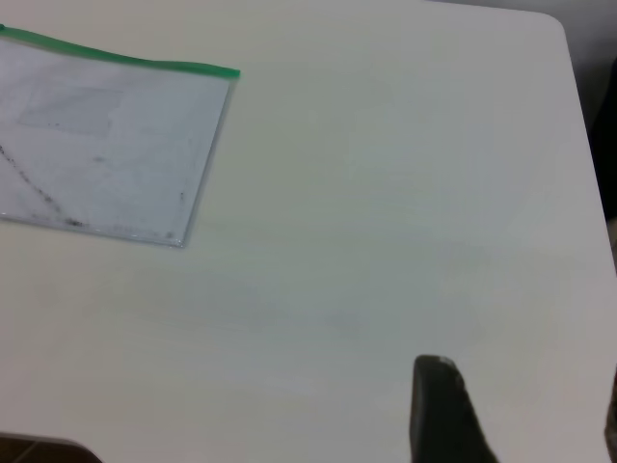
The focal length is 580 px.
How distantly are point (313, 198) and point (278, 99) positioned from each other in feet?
0.437

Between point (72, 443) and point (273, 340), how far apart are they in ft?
0.560

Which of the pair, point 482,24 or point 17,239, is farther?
point 482,24

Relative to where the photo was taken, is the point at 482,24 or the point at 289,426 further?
the point at 482,24

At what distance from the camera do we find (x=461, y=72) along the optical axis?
0.674m

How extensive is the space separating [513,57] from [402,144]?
0.647 ft

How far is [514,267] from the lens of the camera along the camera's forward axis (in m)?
0.545

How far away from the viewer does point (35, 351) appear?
48.0 centimetres

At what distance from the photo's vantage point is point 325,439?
45.6cm

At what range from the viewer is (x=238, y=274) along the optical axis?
1.726ft

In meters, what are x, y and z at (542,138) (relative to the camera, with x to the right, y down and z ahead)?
(0.254, -0.104, 0.629)

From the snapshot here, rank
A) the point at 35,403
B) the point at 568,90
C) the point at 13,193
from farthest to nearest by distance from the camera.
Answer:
the point at 568,90
the point at 13,193
the point at 35,403

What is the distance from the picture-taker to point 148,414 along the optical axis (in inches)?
18.10

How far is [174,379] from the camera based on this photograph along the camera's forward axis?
0.474 metres

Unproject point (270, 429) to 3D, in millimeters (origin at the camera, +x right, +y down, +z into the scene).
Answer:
(-26, 150, 458)

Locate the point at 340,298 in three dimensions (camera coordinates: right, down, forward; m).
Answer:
(0.033, 0.055, 0.519)

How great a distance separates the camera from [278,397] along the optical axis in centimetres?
47.1

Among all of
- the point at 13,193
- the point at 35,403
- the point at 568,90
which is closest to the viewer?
the point at 35,403

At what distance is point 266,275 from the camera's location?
1.729 ft

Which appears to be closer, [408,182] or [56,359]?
[56,359]

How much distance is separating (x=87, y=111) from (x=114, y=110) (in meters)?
0.027

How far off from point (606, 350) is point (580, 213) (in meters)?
0.142

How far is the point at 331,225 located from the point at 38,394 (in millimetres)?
286
